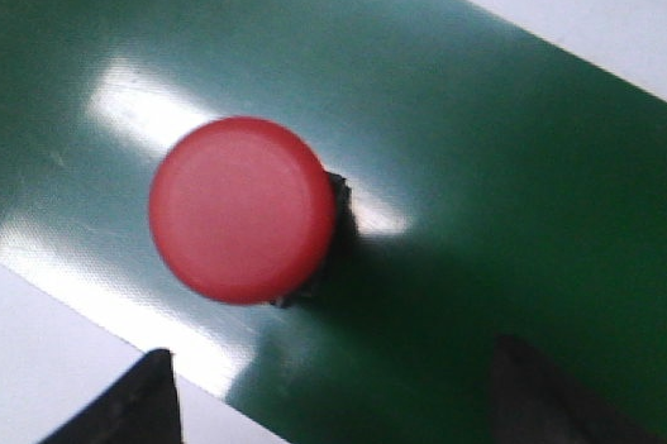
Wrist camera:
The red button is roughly 33 mm across.
